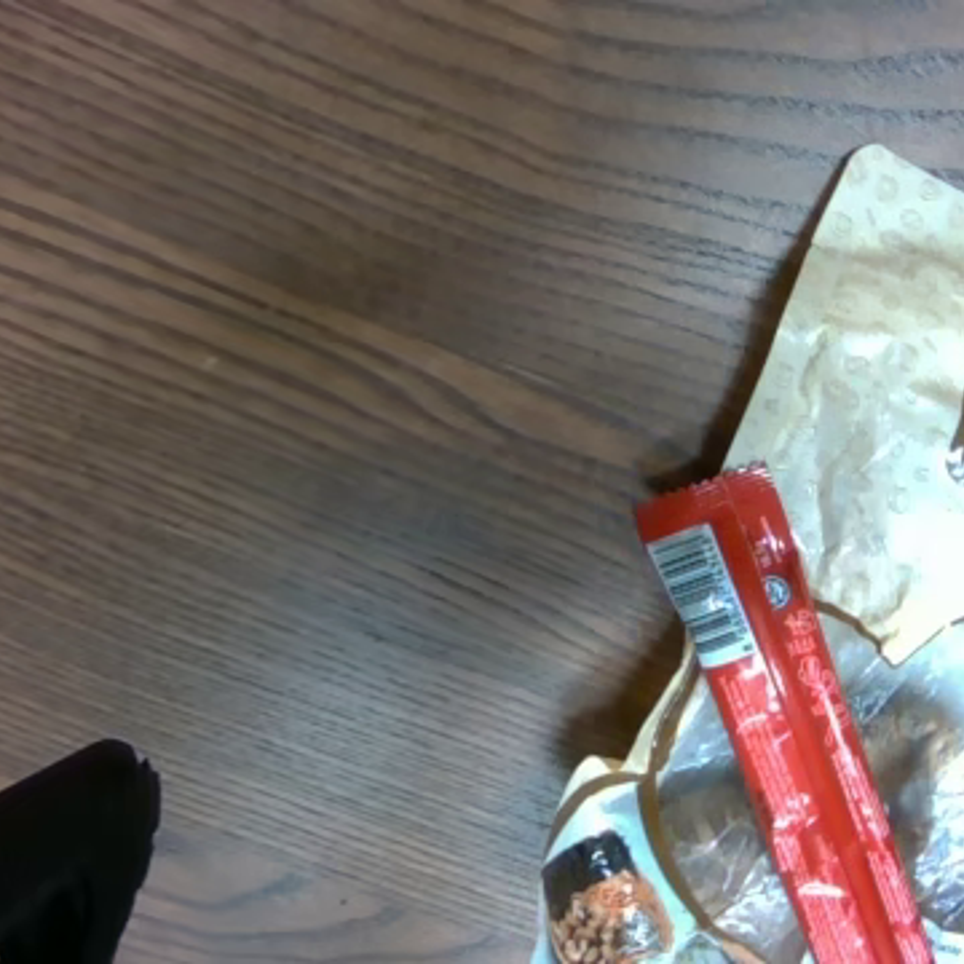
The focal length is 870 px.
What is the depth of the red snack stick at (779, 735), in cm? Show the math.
Actual span ≈ 2.7 cm
Edges: (738, 753), (847, 708)
Apparent span = sqrt((847 - 738)^2 + (753 - 708)^2) = 118 px
Distance = focal length * actual span / apparent span = 870 * 2.7 / 118 = 19.9 cm
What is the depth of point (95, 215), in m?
0.202
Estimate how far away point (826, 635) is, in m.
0.209
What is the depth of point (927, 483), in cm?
19.3
